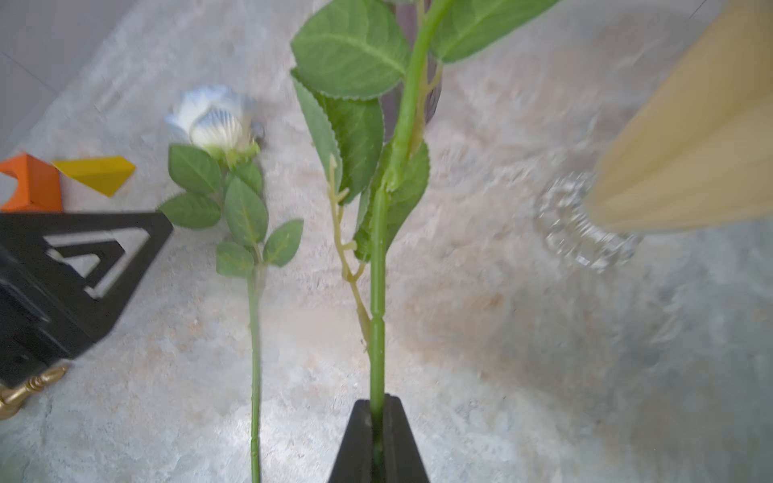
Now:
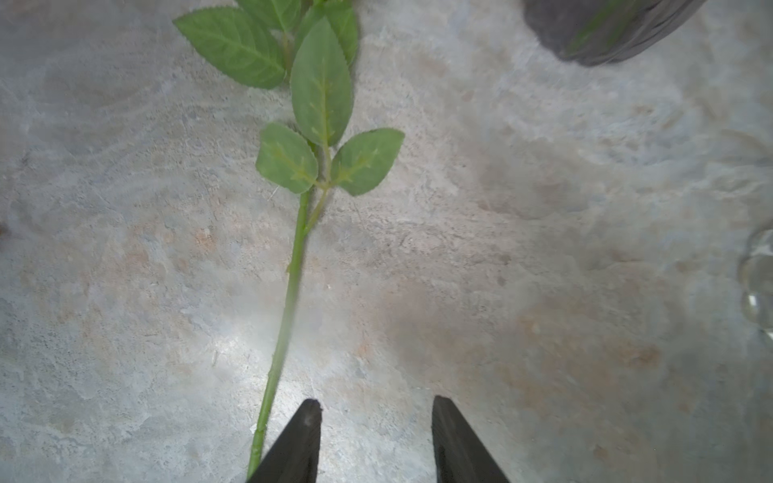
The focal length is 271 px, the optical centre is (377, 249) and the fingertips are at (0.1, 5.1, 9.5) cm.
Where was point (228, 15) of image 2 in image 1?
[182, 197]
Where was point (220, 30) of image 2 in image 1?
[180, 206]
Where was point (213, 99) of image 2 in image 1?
[184, 240]
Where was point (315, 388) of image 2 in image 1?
[285, 398]
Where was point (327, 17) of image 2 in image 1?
[237, 175]
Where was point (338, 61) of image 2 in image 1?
[250, 195]
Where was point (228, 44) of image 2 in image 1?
[185, 211]
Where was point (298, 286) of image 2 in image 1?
[259, 335]
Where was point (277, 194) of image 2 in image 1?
[234, 283]
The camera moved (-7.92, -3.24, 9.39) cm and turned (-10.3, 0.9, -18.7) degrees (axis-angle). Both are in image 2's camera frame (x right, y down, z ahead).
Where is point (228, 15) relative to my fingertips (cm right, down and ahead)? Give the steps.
Same point in image 1: (182, 197)
Lens distortion: small, but non-square pixels can throw off triangulation
Depth by eye ~ 16.5 cm
Right of the camera ~ -9.1 cm
Down from the camera ~ -13.4 cm
From the fingertips = (right, down, depth) - fingertips = (-9.1, -13.4, 16.5) - (0.1, 5.1, 9.5) = (-9.2, -18.5, 7.0) cm
Would closing now pinch that exact spot? no
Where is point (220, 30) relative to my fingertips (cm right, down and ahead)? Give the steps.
Same point in image 1: (180, 206)
Lens distortion: small, but non-square pixels can throw off triangulation
Depth by eye ~ 16.4 cm
Right of the camera ~ -9.5 cm
Down from the camera ~ -12.4 cm
From the fingertips = (right, down, depth) - fingertips = (-9.5, -12.4, 16.4) - (0.1, 5.1, 9.5) = (-9.6, -17.5, 6.9) cm
Would closing now pinch that exact spot? no
